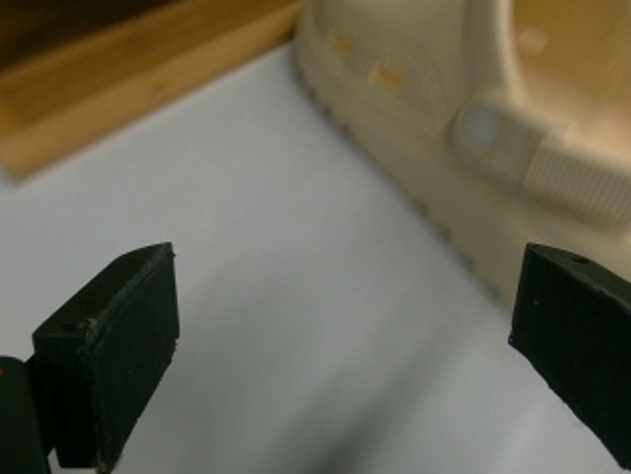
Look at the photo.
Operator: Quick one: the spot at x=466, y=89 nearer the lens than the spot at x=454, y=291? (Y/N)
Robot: Y
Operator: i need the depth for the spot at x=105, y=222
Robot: 19 cm
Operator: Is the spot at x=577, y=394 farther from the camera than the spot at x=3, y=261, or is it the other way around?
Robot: the spot at x=3, y=261
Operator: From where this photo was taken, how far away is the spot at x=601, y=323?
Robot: 7 cm
